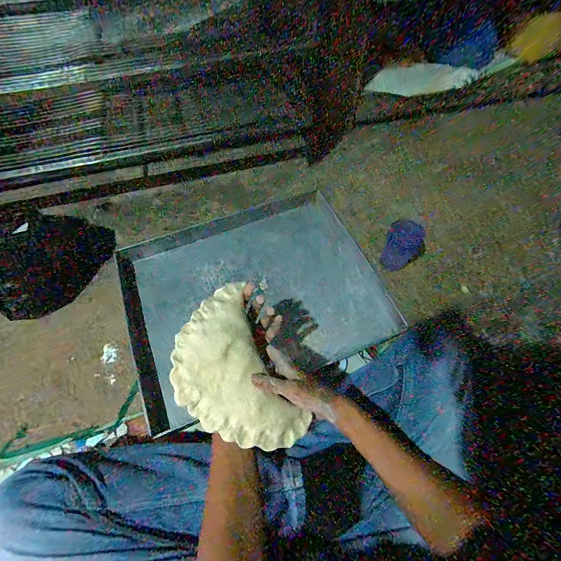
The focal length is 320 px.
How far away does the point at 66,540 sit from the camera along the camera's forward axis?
37.0cm

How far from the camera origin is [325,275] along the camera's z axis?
71.8 cm

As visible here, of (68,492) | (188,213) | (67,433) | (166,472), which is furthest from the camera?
(188,213)

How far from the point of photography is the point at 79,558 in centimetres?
36.6

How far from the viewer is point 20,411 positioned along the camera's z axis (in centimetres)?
61.3

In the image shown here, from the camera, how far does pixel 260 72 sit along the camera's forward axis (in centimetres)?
62.0

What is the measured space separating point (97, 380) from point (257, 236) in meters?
0.45

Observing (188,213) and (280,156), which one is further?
(188,213)

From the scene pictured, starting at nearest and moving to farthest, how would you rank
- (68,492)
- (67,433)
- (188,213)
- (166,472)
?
(68,492) → (166,472) → (67,433) → (188,213)

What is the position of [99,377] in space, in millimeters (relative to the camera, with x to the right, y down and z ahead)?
(-363, 195, 635)

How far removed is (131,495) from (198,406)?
0.16 metres

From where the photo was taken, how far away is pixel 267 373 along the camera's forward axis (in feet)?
1.36

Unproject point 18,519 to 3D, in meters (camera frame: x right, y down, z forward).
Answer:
(-0.308, 0.282, 0.369)

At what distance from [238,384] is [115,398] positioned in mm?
348

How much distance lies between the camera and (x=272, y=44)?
1.959ft

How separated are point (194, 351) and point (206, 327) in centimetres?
3.4

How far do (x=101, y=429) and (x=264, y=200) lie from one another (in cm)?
56.2

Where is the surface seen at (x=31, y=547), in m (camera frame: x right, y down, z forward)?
(-0.287, 0.307, 0.360)

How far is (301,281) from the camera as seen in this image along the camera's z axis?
28.83 inches

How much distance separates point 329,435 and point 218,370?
0.655 feet

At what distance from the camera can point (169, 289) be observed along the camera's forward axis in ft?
2.41

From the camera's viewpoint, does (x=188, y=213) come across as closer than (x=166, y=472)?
No
